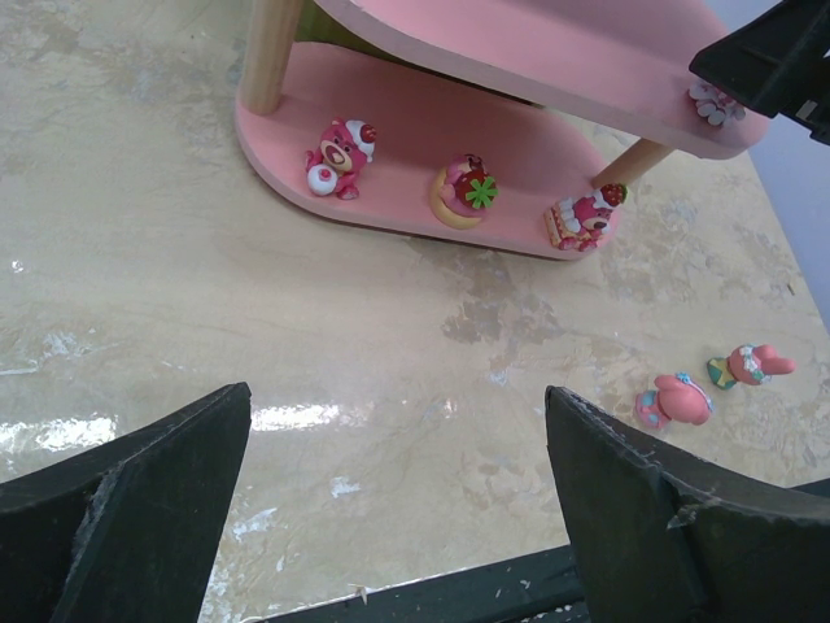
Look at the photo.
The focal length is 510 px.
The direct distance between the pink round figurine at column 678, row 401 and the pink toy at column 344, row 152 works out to 35.8 centimeters.
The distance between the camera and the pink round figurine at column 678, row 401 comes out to 45.2 centimeters.
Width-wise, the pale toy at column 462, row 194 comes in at 5.6 centimeters.
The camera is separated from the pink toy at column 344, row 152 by 36.1 centimeters.
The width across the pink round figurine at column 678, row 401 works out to 4.1 centimeters.
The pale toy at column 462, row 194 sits 40.4 centimeters from the camera.
